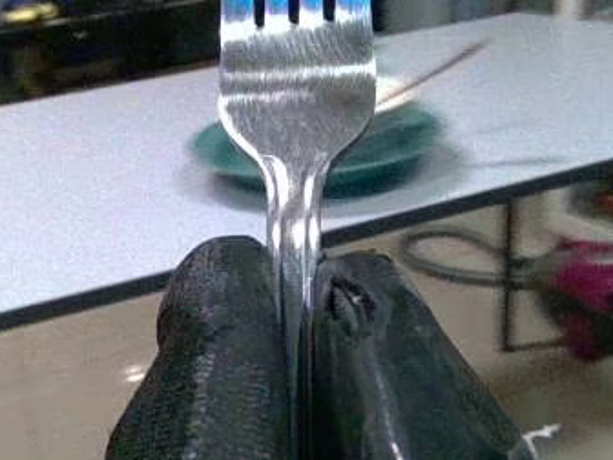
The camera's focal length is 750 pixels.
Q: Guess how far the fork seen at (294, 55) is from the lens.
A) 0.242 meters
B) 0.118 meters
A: B
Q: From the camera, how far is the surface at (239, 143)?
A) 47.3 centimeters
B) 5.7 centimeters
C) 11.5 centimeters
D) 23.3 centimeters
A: C
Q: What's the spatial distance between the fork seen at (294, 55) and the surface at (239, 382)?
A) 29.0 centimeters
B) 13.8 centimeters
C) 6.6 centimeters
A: C
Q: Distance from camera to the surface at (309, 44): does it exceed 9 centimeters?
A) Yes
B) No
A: A
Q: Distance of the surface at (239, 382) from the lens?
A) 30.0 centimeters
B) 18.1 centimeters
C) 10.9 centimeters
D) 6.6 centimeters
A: D
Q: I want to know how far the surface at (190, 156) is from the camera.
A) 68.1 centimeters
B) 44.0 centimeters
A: A
